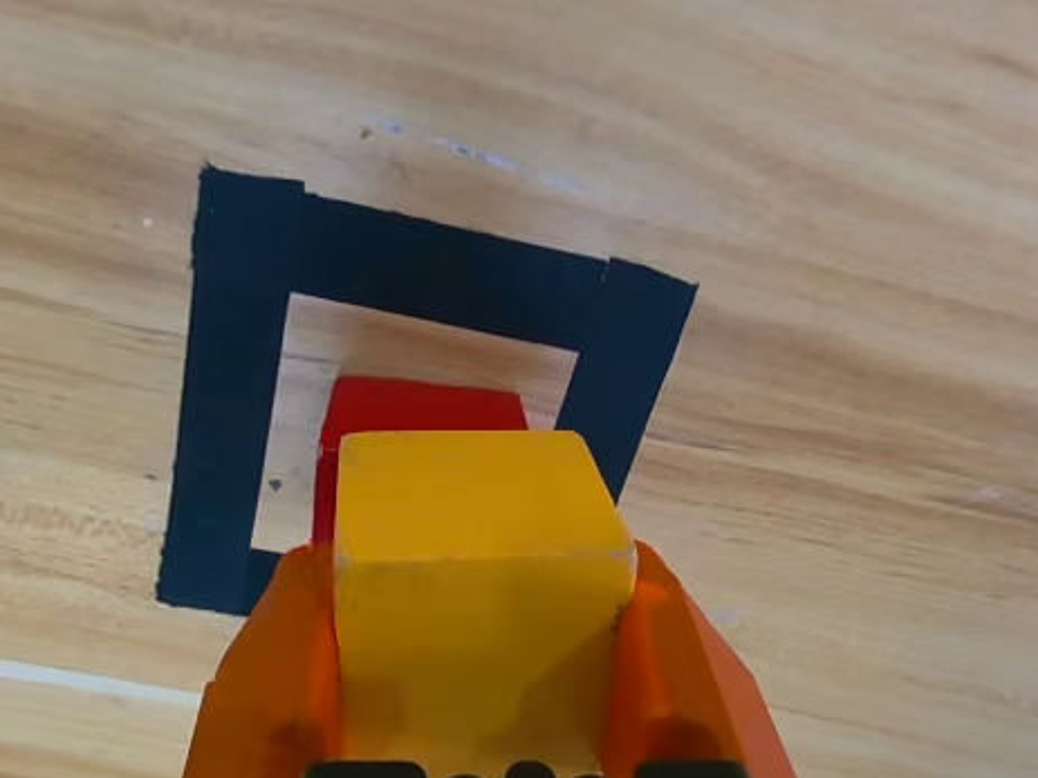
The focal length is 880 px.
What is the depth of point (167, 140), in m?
0.17
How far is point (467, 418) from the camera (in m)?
0.18
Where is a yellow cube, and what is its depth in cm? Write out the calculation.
Location: (483, 541)
Endpoints: (335, 606), (624, 606)
Apparent span = 624 − 335 = 289 px
True span ≈ 3.8 cm
Distance from the camera = focal length × true span ÷ apparent span = 880 × 3.8 ÷ 289 = 11.6 cm
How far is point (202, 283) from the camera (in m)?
0.18
